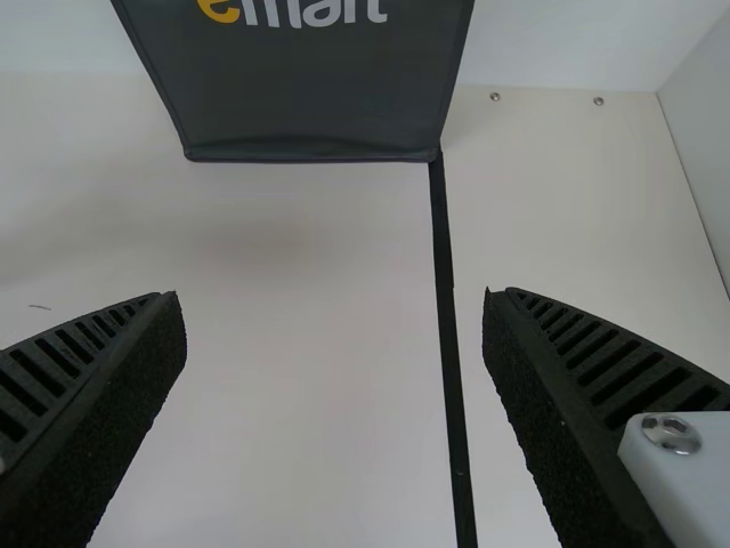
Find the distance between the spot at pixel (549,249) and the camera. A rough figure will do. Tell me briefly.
50 centimetres or so.

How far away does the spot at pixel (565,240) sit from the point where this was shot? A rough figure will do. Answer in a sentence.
Its depth is about 50 centimetres.

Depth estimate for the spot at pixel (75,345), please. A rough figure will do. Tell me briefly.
Somewhere near 9 centimetres.

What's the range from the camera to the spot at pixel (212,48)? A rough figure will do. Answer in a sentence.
I'd say 38 centimetres.

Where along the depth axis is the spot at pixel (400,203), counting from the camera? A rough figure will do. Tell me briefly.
Looks like 51 centimetres.

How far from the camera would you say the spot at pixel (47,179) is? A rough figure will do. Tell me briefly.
50 centimetres from the camera.

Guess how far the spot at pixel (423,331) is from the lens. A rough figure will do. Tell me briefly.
Somewhere near 45 centimetres.

